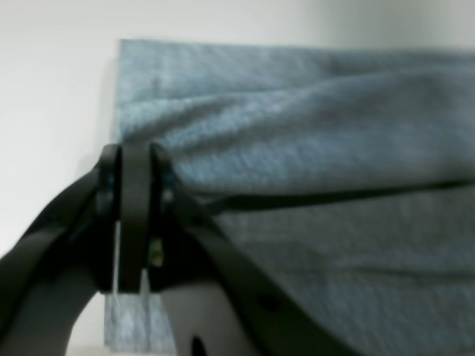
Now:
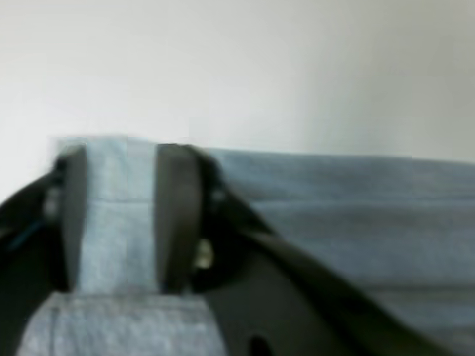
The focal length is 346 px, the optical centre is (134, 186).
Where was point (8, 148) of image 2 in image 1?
out of view
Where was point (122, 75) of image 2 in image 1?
[9, 8]
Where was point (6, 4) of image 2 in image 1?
out of view
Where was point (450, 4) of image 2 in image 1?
out of view
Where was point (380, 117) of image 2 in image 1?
out of view
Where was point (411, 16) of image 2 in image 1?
out of view
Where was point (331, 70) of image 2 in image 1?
out of view
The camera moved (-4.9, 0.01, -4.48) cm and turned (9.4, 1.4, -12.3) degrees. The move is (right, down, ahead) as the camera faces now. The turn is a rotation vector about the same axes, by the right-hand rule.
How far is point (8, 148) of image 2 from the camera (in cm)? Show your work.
Match in image 1: out of view, so can't triangulate
Estimated depth ≈ 24.2 cm
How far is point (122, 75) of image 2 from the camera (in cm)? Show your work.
Match in image 1: (9, 8)
Lens distortion: small
Corrected for the turn = (9, 8) rotated by (-9.4, -1.4, 12.3) degrees = (41, 52)
Shift in x = 41 − 122 = -81 px
Pixels from centre = 41 − 134 = -93 px
Depth = (focal length × move right − pixels from centre × move ahead) / shift = (346 × (-4.9) − (-93) × (-4.48)) / (-81) = (-1695.4 − 416.64) / (-81) = -2112.04 / (-81) = 26.1 cm
